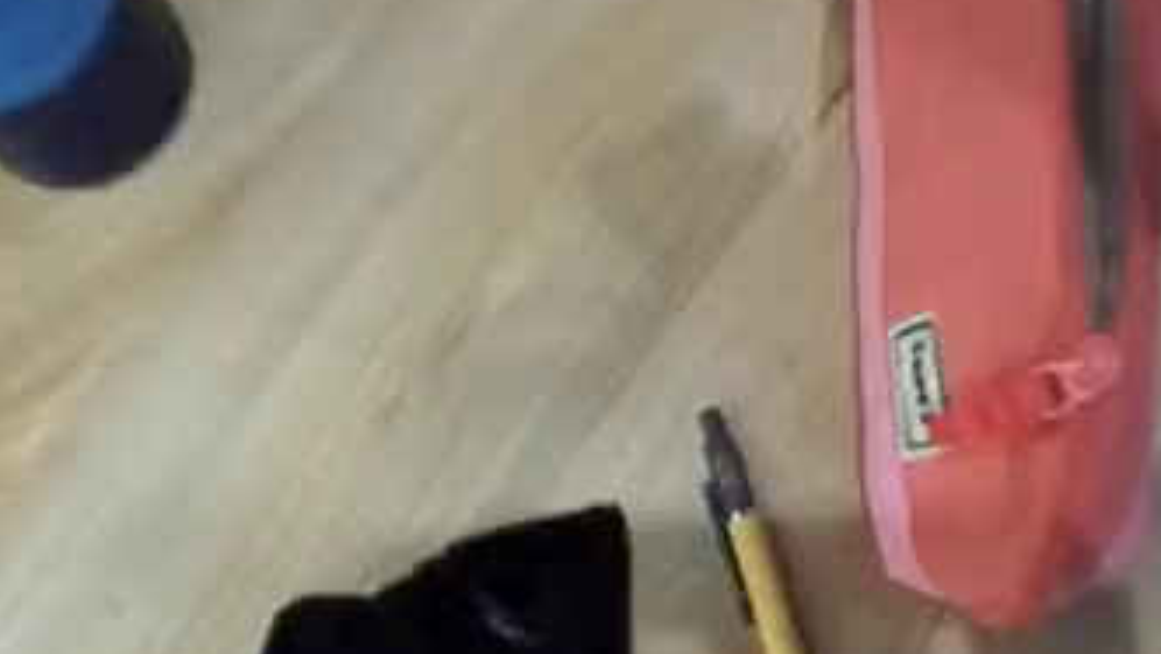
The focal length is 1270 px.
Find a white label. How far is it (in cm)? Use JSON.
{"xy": [921, 379], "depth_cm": 33.0}
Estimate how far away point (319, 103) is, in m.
0.406
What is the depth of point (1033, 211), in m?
0.301
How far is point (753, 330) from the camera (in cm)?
38.8
